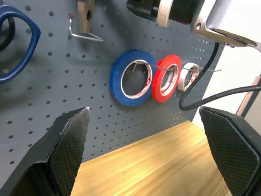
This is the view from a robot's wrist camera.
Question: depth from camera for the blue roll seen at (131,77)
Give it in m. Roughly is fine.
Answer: 0.32 meters

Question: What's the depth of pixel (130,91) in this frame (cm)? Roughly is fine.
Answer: 34 centimeters

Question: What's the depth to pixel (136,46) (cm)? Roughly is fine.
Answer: 29 centimeters

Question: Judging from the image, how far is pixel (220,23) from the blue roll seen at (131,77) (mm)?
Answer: 200 millimeters

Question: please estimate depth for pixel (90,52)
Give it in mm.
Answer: 244 millimeters

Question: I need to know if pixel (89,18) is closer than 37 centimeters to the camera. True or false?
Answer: true

